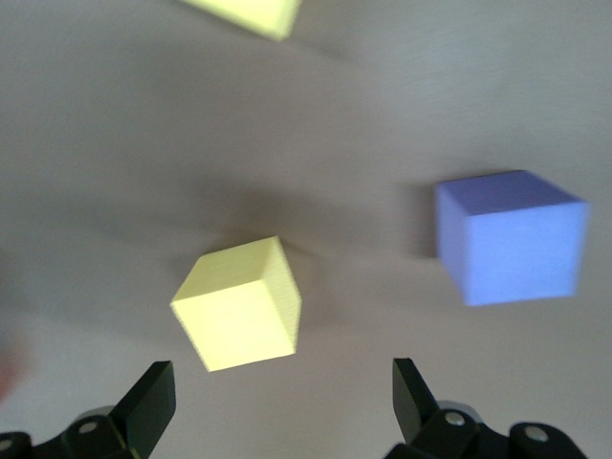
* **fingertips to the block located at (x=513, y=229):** Right by 124 mm, up by 56 mm, forward by 44 mm
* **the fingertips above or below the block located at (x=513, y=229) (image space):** Below
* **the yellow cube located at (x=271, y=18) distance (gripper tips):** 154 mm
